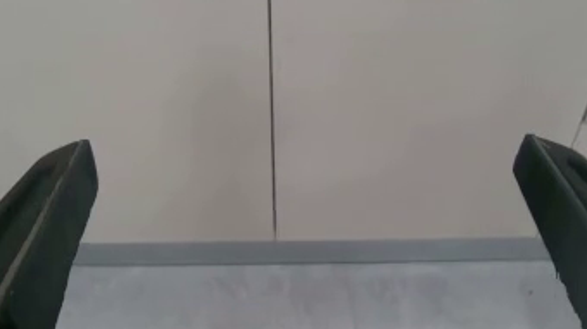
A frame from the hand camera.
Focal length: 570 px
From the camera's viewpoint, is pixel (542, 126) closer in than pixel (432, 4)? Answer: No
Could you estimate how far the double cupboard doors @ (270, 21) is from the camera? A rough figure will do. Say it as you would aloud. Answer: Sixty-seven centimetres
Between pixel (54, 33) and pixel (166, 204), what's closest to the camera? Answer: Pixel (54, 33)
